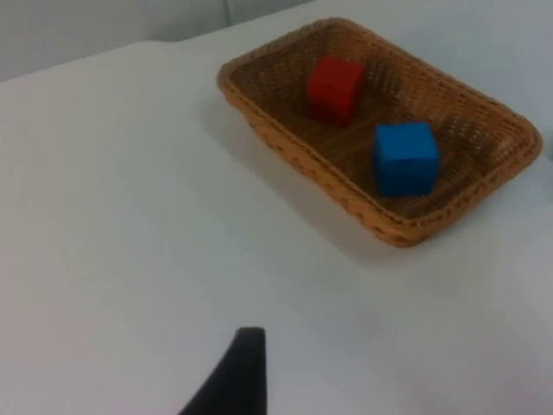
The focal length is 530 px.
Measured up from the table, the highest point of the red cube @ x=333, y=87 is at 6.5cm.
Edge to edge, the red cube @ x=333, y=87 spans 6.1cm.
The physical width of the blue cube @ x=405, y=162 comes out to 6.3cm.
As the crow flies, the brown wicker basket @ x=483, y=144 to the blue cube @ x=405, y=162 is 10.6cm.
